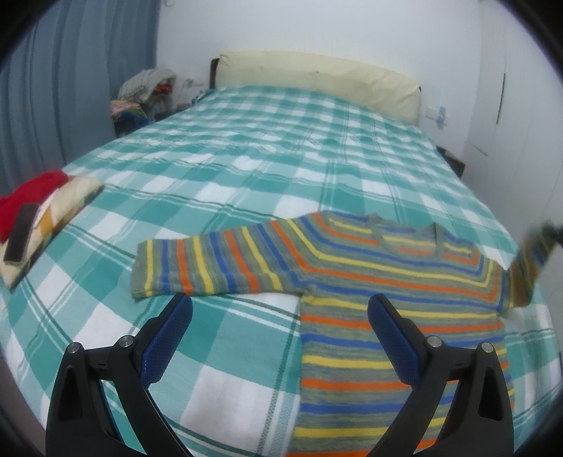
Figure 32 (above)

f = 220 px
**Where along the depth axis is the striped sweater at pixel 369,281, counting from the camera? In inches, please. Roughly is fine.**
11 in

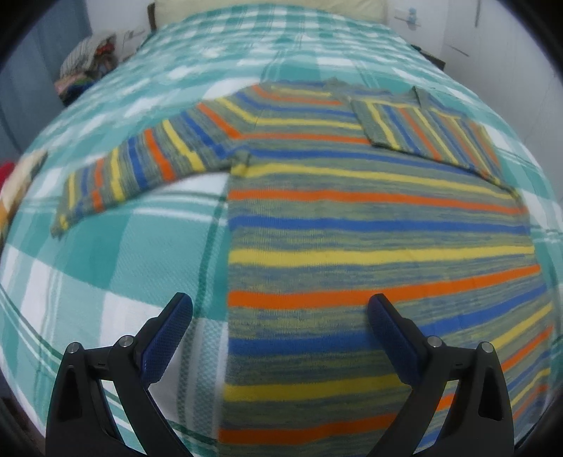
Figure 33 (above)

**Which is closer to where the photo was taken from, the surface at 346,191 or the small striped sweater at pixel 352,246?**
the small striped sweater at pixel 352,246

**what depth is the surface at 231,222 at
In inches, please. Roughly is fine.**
6 in

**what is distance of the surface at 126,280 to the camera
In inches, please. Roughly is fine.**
5 in

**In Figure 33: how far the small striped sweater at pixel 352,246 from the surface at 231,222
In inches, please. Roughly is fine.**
3 in

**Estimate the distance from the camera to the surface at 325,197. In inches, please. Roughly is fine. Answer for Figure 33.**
6 in

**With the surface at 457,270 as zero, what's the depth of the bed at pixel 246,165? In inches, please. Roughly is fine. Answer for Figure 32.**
9 in

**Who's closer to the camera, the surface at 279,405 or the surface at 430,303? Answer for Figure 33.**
the surface at 279,405

